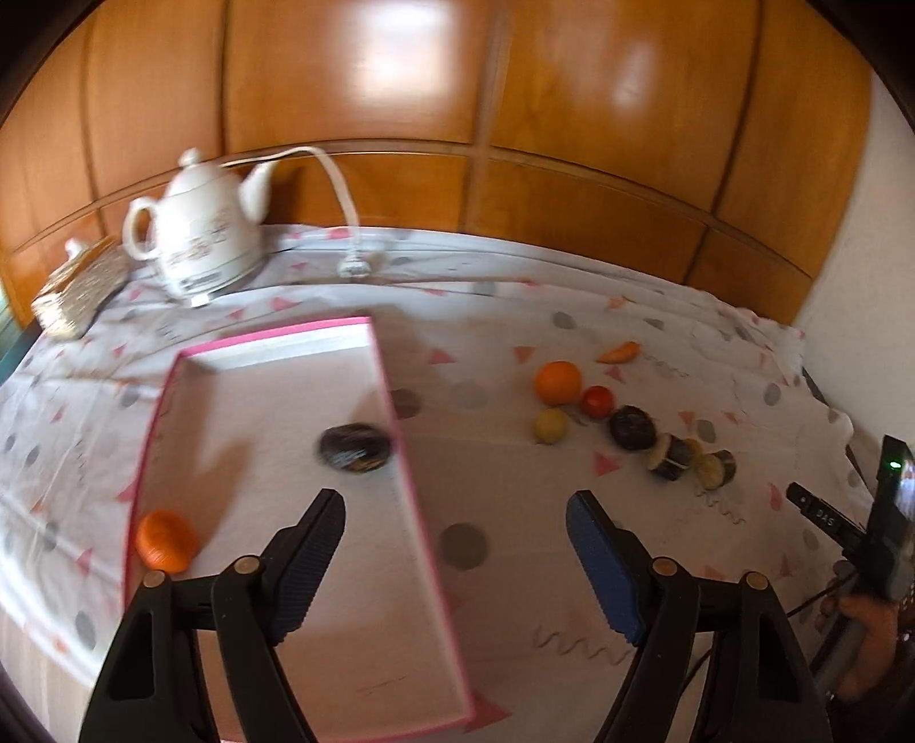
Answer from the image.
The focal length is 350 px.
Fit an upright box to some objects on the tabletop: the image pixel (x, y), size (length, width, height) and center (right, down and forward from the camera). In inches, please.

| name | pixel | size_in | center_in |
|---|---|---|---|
| yellow lemon | [551, 426] | [1.0, 0.8, 0.7] | [2.8, 1.7, 10.2] |

